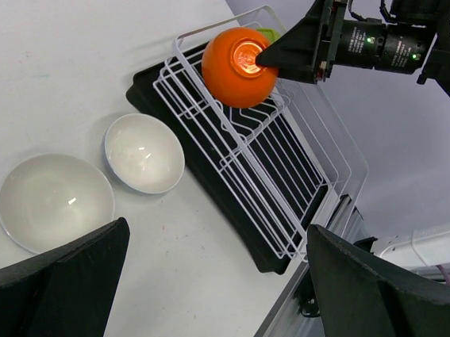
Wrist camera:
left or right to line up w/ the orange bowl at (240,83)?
right

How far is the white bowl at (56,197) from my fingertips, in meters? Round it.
0.30

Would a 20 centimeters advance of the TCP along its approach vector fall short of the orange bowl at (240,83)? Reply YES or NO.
YES

